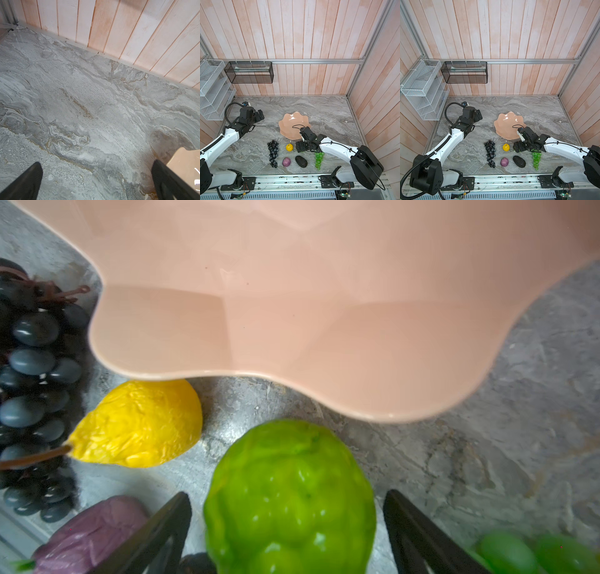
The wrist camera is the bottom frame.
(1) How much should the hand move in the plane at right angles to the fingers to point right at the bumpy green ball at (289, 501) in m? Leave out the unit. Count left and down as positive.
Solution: (-0.002, -0.025)
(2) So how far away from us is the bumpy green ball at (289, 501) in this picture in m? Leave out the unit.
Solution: 0.068
